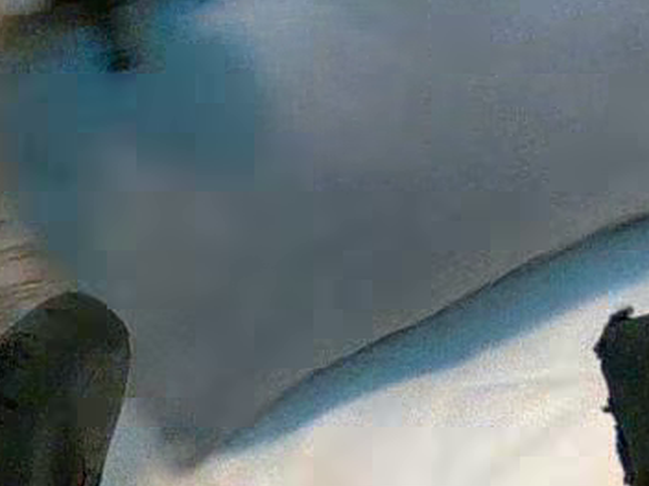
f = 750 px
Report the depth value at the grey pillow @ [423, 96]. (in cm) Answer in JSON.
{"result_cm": 34.3}
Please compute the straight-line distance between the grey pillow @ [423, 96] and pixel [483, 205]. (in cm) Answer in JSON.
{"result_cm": 6.1}
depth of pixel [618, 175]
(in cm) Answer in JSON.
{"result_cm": 37.8}
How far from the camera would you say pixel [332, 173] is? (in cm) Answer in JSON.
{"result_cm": 34.3}
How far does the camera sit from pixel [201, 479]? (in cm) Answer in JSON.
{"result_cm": 37.7}
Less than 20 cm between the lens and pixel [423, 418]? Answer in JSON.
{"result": false}
